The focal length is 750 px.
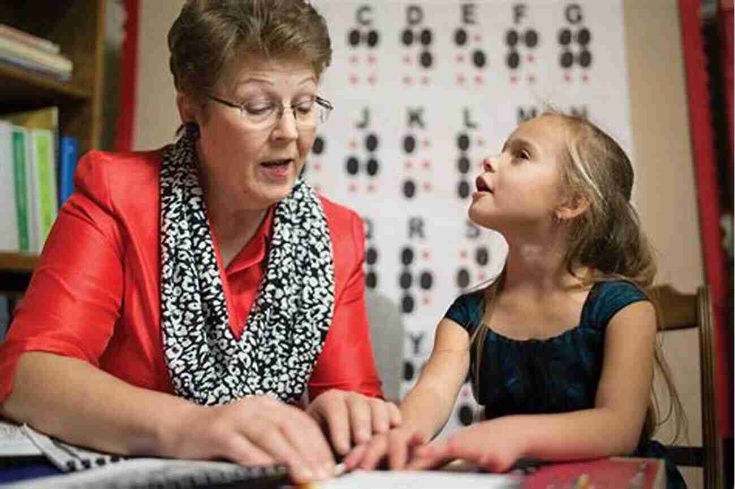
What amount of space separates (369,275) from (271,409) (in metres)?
0.79

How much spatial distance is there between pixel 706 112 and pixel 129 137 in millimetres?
1072

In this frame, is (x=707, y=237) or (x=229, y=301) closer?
(x=229, y=301)

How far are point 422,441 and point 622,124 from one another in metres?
0.80

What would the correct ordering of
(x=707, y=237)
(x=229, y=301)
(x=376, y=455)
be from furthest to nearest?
(x=707, y=237) > (x=229, y=301) > (x=376, y=455)

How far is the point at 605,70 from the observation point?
50.1 inches

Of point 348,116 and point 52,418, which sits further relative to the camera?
point 348,116

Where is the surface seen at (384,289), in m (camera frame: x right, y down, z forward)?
(0.03, 0.08, 1.35)

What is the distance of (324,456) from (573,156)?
56 cm

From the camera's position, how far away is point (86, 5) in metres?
1.58

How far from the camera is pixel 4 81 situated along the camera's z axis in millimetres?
1452

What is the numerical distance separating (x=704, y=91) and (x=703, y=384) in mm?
544

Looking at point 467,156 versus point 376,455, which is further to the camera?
point 467,156

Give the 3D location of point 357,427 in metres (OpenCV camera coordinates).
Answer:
(-0.01, 0.15, 0.63)

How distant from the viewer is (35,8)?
1635 millimetres

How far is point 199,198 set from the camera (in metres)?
0.96

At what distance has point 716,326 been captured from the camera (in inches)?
50.4

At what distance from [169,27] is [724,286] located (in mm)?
991

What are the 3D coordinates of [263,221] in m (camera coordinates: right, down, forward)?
(-0.14, -0.03, 1.01)

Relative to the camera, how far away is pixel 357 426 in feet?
2.06

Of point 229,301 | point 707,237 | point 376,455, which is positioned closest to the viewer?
point 376,455

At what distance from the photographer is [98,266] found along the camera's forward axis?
86cm

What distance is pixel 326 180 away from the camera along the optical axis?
1394 mm
